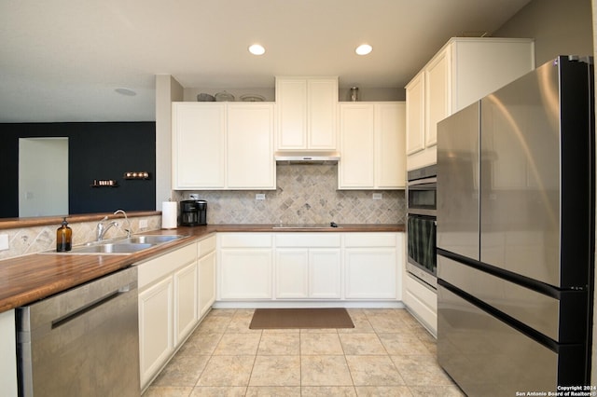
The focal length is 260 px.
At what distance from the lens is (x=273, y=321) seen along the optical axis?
2482 mm

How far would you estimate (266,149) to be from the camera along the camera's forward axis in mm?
3025

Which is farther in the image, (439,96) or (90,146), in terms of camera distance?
(90,146)

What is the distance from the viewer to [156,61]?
8.77ft

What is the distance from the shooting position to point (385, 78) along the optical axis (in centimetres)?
305

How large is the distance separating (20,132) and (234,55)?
537 centimetres

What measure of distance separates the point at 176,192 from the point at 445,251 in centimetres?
287

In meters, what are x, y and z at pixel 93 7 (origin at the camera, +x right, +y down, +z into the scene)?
(-1.53, -1.42, 1.90)

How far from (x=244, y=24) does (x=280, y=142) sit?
1.20 m

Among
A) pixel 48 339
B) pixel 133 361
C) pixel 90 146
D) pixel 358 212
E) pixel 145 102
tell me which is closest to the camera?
pixel 48 339

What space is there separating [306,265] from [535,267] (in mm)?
1981

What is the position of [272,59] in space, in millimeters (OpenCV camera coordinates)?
(-262, -1427, 2609)

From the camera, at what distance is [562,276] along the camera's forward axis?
3.18ft

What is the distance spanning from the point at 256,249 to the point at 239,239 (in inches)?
8.7

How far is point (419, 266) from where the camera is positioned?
2369 millimetres

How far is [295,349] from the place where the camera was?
6.62ft

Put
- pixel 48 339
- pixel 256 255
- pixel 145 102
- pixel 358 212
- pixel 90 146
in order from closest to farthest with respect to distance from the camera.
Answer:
1. pixel 48 339
2. pixel 256 255
3. pixel 358 212
4. pixel 145 102
5. pixel 90 146

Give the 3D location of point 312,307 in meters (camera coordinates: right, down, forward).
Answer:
(0.15, 1.20, 2.81)

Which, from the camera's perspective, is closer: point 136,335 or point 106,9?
point 136,335

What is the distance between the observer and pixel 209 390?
159cm

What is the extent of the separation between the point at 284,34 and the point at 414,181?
1.77 meters

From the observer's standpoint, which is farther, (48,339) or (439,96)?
(439,96)

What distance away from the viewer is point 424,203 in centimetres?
223
